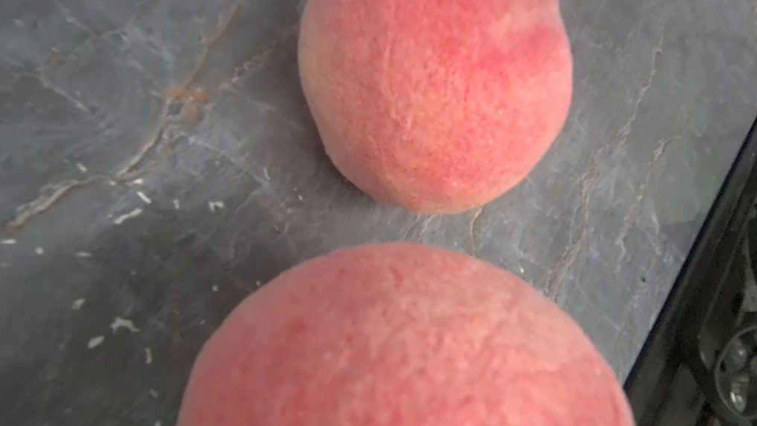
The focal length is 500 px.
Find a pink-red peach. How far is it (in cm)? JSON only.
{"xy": [436, 57], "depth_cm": 10.8}
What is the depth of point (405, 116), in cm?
11.2
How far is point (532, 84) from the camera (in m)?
0.115
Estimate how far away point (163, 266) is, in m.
0.128
